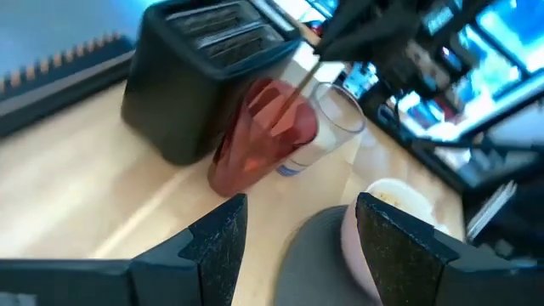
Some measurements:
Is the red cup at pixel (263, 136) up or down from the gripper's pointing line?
down
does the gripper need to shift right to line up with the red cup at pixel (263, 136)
no
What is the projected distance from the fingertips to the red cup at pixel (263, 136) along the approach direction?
6.7 inches
